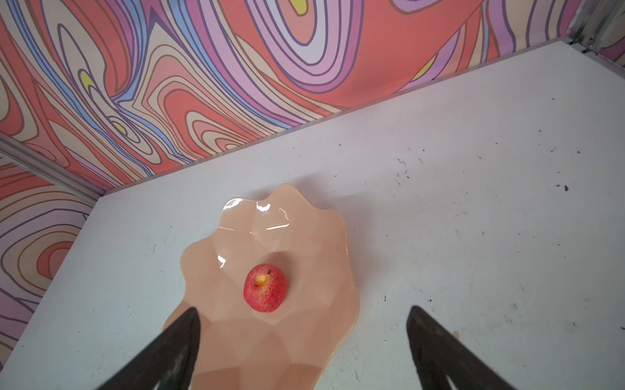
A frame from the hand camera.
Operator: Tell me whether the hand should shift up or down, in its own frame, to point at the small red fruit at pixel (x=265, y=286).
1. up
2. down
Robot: 2.
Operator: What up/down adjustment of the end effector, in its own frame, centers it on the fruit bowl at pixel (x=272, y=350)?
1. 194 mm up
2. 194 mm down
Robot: 2.
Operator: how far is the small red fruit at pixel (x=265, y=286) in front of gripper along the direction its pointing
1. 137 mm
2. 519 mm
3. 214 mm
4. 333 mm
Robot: 1.
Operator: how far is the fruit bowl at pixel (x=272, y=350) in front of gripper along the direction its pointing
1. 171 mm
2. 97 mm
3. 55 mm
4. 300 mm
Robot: 2.
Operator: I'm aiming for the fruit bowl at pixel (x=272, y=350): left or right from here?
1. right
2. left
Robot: 2.
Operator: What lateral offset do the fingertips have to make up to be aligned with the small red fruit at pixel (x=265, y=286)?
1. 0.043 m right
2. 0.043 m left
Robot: 2.
